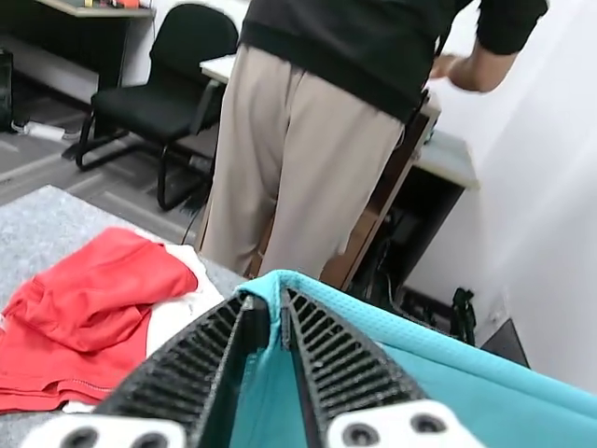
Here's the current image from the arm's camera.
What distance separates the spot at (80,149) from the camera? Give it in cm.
It's roughly 204.3 centimeters from the lens.
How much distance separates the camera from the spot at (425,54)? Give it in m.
That's 0.649 meters.
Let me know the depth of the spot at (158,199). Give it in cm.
Maybe 196.3 centimeters.
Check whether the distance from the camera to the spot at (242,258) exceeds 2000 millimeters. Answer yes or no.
no
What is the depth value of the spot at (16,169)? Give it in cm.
Maybe 191.5 centimeters.
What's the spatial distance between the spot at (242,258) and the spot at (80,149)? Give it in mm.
Just about 1489 millimeters.
